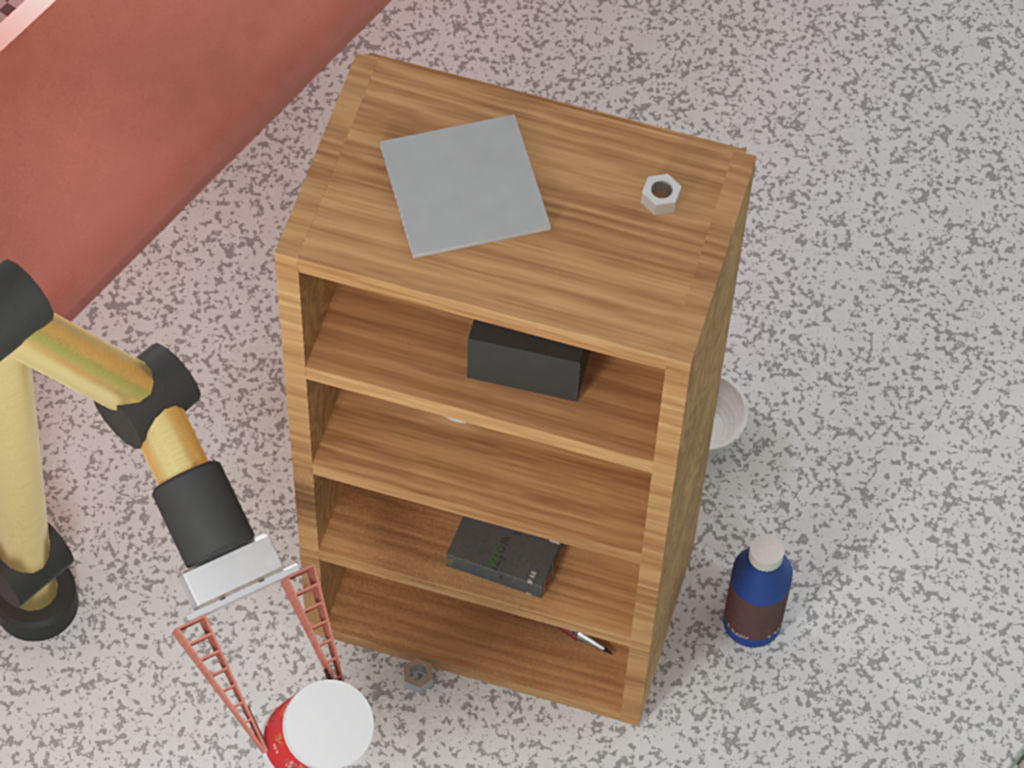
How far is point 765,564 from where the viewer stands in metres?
2.590

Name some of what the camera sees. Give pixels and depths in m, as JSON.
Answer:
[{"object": "tile", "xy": [464, 186], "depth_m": 2.191}]

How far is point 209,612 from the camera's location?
7.579ft

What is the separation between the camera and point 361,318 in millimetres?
2316

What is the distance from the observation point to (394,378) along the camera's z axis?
2.289m

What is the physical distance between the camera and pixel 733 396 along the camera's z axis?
9.228ft

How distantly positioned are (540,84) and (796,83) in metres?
0.262

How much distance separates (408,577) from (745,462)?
41.3cm

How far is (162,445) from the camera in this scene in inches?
91.36

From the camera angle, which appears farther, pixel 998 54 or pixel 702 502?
pixel 998 54

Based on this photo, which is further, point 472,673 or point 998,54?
point 998,54

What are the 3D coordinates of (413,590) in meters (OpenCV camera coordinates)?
(-0.090, 0.189, 2.708)

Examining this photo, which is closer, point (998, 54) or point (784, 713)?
point (784, 713)

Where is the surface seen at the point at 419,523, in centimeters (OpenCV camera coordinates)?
(-8.0, 12.1, 257.1)

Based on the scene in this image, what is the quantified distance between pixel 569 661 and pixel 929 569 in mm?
353

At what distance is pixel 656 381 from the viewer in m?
2.293

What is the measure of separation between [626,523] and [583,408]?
0.159m

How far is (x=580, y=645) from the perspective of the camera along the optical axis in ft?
8.804
